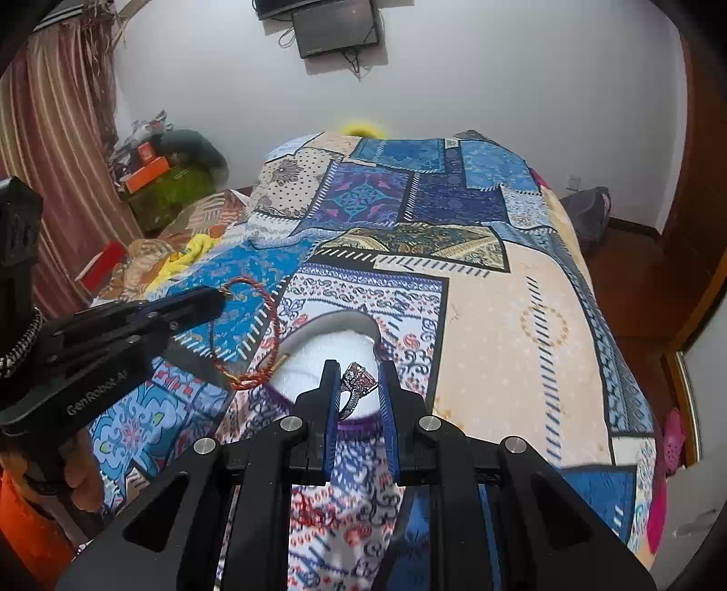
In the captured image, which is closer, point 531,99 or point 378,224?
point 378,224

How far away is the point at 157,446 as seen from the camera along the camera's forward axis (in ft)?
0.60

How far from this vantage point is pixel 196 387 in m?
0.23

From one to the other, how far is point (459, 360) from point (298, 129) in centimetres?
154.5

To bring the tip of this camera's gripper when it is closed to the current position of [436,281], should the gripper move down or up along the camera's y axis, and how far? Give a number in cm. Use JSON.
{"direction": "up", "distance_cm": 5.7}

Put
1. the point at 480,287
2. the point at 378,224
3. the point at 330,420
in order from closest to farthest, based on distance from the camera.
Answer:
the point at 330,420, the point at 480,287, the point at 378,224

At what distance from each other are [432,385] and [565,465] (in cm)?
12.9

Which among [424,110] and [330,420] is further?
[424,110]

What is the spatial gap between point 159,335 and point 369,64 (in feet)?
4.83

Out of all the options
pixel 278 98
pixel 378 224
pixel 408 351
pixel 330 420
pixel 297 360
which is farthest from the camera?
pixel 278 98

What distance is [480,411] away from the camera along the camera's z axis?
185 mm

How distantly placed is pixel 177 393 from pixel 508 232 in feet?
1.58

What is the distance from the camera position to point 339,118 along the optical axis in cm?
125.1

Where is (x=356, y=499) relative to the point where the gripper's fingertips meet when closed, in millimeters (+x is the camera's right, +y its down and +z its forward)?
(0, 89, 16)

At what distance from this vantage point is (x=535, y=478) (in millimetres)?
51

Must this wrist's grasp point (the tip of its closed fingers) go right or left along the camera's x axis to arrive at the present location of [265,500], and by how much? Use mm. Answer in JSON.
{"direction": "left", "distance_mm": 21}

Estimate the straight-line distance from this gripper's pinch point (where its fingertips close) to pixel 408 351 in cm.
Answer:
11.7

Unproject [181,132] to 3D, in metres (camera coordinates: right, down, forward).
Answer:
(-1.029, -0.993, 1.208)

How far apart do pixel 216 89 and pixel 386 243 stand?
1.69 metres

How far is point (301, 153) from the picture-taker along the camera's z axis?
0.65 metres

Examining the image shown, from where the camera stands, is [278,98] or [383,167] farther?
[278,98]

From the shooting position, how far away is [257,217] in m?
0.56

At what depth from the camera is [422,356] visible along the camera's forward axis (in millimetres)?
231

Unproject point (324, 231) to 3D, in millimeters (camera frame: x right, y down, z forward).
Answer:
(-52, -119, 470)

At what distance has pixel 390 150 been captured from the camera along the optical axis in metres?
0.72

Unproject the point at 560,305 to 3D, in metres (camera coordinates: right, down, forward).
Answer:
(0.223, 0.005, 0.244)

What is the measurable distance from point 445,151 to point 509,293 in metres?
0.56
